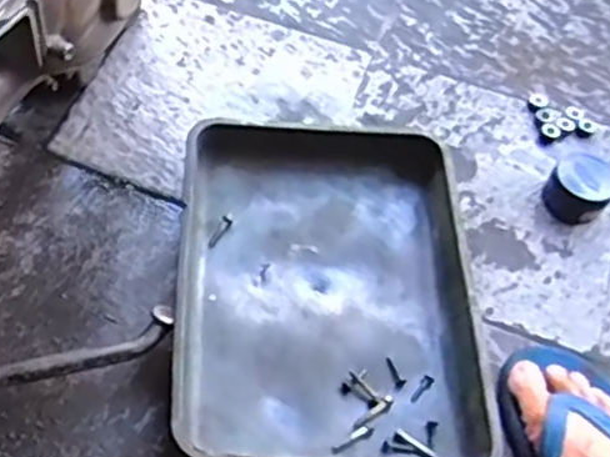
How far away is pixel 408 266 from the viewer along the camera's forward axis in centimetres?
81.1

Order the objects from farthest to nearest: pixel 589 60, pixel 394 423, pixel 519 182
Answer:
1. pixel 589 60
2. pixel 519 182
3. pixel 394 423

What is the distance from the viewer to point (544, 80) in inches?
38.16

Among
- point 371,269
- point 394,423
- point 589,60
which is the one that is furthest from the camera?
point 589,60

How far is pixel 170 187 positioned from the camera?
0.83 m

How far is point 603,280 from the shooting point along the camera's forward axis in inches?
32.90

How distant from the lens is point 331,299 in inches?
30.81

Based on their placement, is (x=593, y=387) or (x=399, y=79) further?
(x=399, y=79)

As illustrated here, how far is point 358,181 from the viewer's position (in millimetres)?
849

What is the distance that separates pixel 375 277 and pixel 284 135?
0.568 ft

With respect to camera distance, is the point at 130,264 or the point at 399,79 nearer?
the point at 130,264

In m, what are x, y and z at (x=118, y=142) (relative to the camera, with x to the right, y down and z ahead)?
(-0.208, -0.095, 0.849)

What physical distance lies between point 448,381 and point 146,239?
12.52 inches

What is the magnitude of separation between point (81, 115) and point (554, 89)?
0.55 metres

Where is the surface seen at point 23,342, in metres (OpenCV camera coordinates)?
(-0.265, 0.109, 0.714)

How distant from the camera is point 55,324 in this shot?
0.73 metres

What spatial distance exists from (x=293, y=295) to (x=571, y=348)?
0.26 metres

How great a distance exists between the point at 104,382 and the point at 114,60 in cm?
39.8

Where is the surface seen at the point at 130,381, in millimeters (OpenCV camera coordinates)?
(-162, 142, 719)

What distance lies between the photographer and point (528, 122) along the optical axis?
930mm

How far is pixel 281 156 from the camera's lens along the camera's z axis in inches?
33.05

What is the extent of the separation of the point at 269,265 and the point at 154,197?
0.14 metres

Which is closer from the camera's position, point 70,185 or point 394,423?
point 394,423
